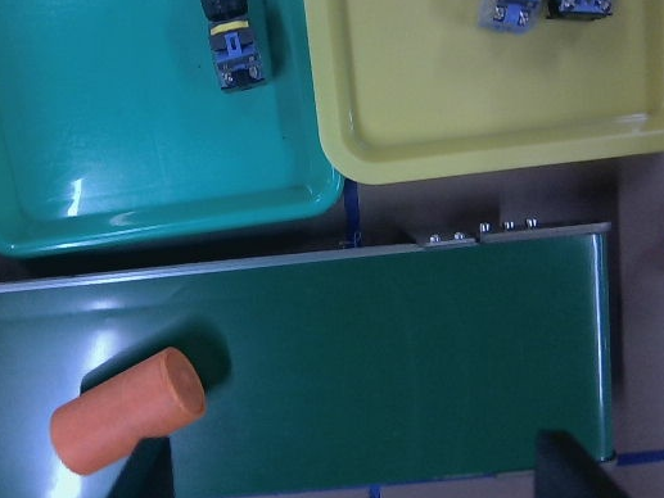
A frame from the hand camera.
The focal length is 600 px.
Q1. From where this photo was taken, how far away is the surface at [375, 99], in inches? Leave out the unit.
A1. 16.5

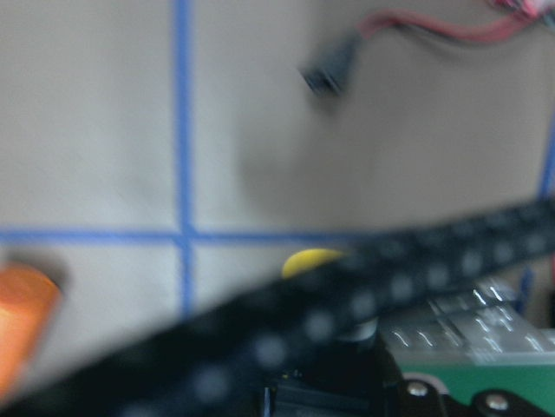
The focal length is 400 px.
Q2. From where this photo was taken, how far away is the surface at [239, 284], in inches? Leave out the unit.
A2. 11.2

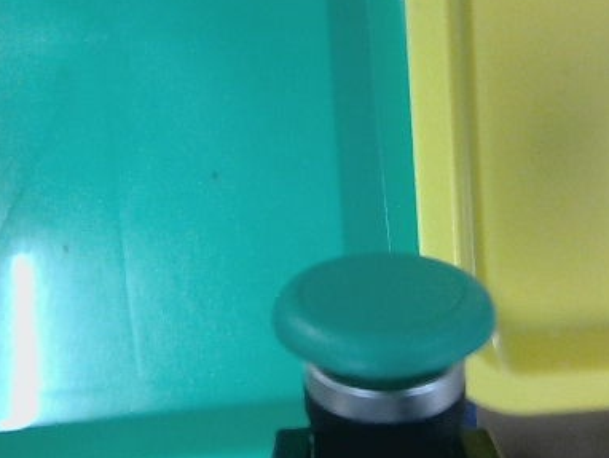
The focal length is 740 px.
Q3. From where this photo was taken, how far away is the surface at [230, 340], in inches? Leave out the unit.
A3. 11.7

